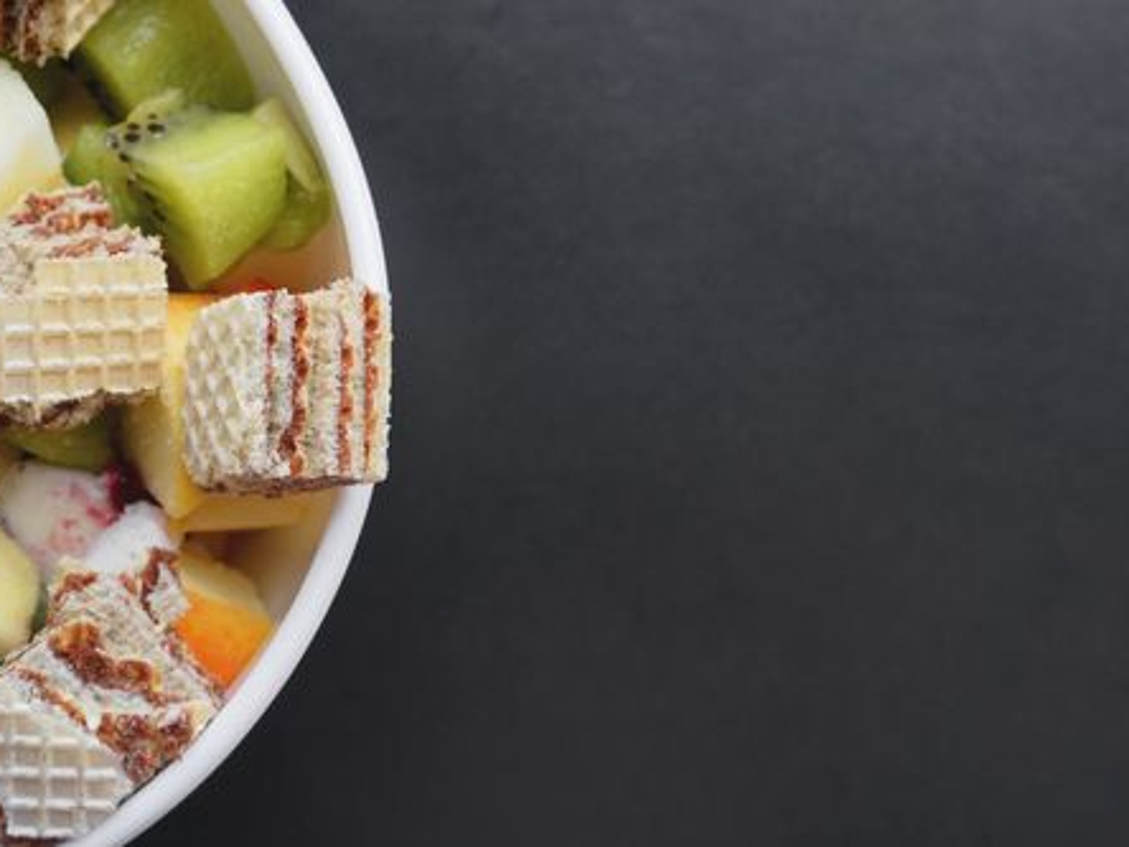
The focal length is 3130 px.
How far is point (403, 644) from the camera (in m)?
0.360
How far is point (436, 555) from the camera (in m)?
0.360
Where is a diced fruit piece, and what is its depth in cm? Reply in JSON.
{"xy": [166, 418], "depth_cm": 29.3}
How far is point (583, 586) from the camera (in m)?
0.361
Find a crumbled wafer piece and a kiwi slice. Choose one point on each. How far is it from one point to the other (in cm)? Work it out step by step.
Crumbled wafer piece: at (87, 703), depth ≈ 28.8 cm
Kiwi slice: at (191, 179), depth ≈ 29.0 cm
Offset across the image ≈ 4.9 cm
Depth offset = 29.0 − 28.8 = 0.2 cm
Total distance = √(offset across the image² + depth offset²) = √(4.9² + 0.2²) = 4.9 cm
